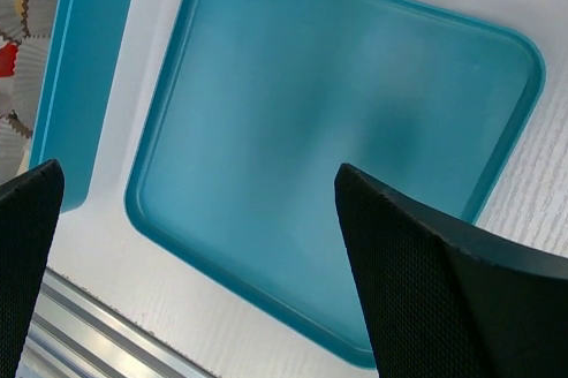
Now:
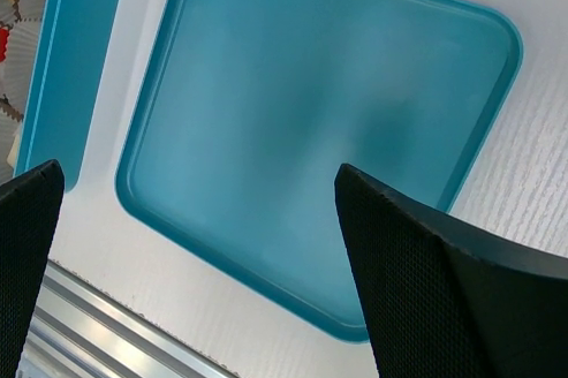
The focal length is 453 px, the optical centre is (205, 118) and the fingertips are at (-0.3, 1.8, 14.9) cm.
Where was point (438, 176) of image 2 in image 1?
[452, 192]
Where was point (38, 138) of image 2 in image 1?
[47, 153]
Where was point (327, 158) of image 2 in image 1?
[331, 165]
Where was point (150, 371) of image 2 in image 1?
out of view
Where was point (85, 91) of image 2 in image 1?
[94, 107]
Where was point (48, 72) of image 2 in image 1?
[58, 86]
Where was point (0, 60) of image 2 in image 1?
[9, 75]
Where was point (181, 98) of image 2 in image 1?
[191, 114]
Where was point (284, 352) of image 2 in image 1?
[296, 375]
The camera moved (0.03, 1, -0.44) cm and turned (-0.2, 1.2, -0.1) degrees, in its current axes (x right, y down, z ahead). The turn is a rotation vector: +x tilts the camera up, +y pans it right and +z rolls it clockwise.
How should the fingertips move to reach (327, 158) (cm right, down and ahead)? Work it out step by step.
Match in image 1: (331, 165)
Lens distortion: small
Corrected for the turn = (331, 165) rotated by (0.2, -1.2, 0.1) degrees = (321, 163)
Disparity in x = 321 - 327 = -6 px, too small to triangulate
Depth by eye ~ 25.0 cm
Right of the camera = (x - centre x) * depth / focal length = (327 - 205) * 25.0 / 453 = 6.7 cm
Down from the camera = (y - centre y) * depth / focal length = (158 - 118) * 25.0 / 453 = 2.2 cm
Offset = (right, down, depth) - fingertips = (6.7, 2.2, 25.0) - (-0.3, 1.8, 14.9) = (7.0, 0.4, 10.1) cm
Between the fingers? no
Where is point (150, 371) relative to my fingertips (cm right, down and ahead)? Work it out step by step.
Match in image 1: out of view, so can't triangulate
Depth by eye ~ 31.6 cm
Right of the camera ~ -3.9 cm
Down from the camera ~ 17.9 cm
Offset = (right, down, depth) - fingertips = (-3.9, 17.9, 31.6) - (-0.3, 1.8, 14.9) = (-3.6, 16.1, 16.7) cm
Between the fingers? no
